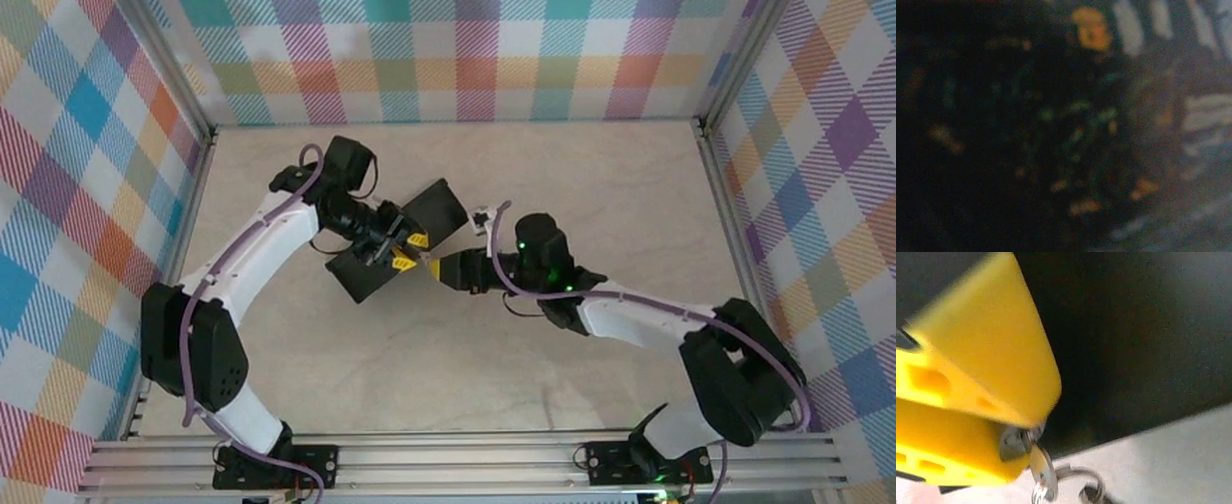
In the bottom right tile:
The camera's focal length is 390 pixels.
From the camera, how far is the padlock @ [1012, 442]? approx. 4.2 in
From the camera, how far is the key @ [1043, 470]? approx. 4.1 in
From the camera, how far is the black box @ [1166, 300]? approx. 3.5 in
From the camera, how far is pixel [1155, 324]? approx. 3.6 in
From the camera, how far is pixel [1025, 297]? approx. 3.6 in
From the camera, how far is pixel [984, 447]? approx. 4.5 in
distance camera pixel [1061, 447] approx. 4.8 in
